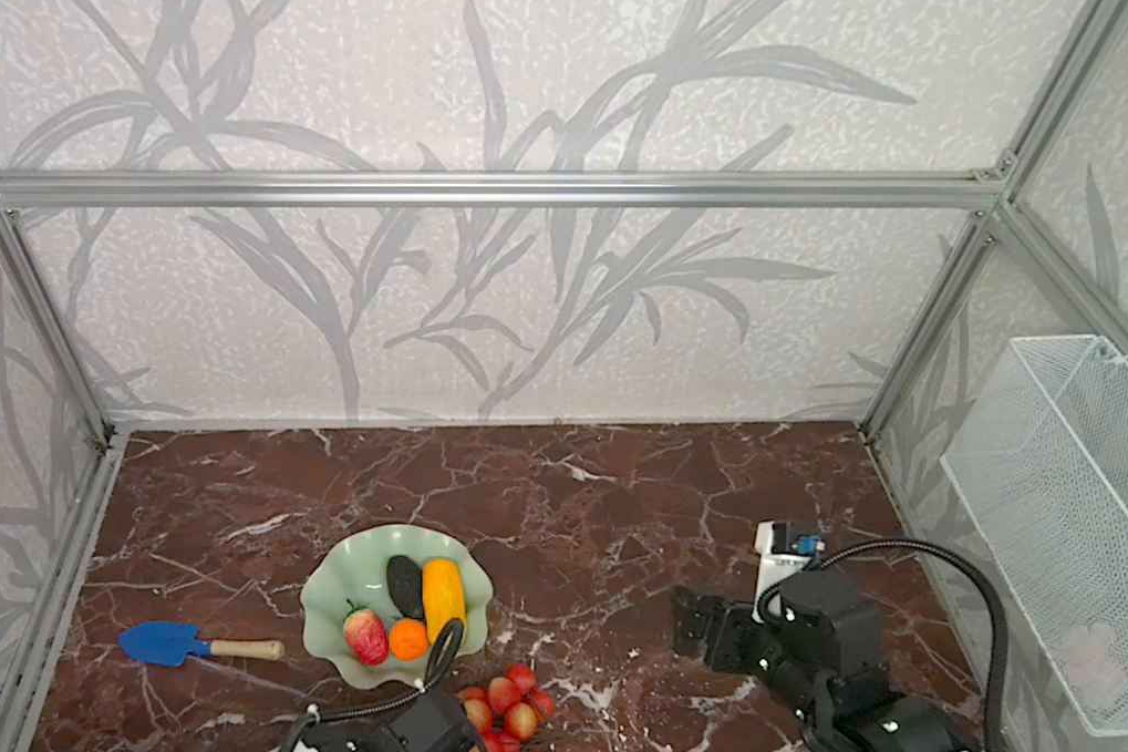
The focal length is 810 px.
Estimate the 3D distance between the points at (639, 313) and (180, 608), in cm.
73.4
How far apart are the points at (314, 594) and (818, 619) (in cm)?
58.7
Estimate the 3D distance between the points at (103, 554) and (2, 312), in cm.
33.2
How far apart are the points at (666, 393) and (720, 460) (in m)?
0.131
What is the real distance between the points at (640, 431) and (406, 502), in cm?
37.7
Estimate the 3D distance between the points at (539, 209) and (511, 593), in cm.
48.4
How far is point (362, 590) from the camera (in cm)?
102.9
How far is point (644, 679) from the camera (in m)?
0.976
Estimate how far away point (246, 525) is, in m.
1.124
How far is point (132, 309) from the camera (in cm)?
111.4
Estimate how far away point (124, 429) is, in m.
1.260
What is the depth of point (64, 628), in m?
1.028
